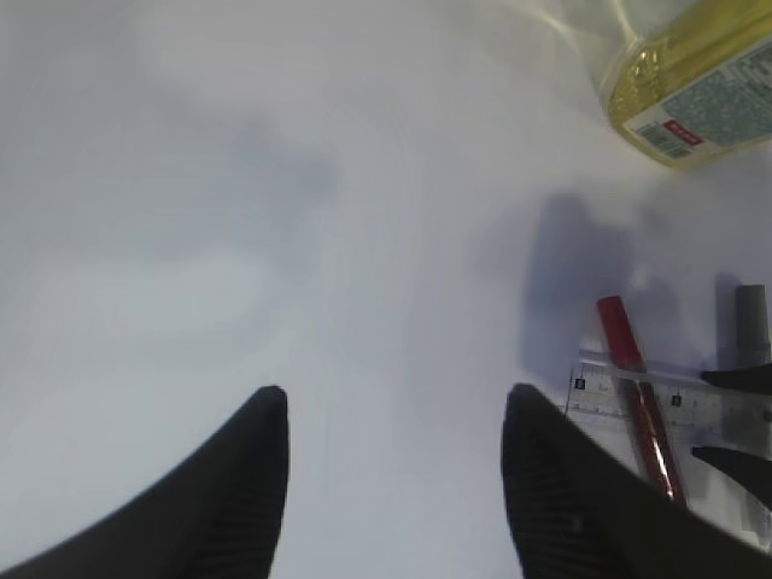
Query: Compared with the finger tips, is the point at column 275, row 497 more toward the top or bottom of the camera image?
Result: bottom
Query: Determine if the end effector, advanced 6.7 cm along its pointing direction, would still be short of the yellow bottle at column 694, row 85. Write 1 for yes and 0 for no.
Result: 1
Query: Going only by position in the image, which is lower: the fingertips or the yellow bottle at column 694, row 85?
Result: the fingertips
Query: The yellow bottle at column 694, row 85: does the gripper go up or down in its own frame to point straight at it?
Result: up
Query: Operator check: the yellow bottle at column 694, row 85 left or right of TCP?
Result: right
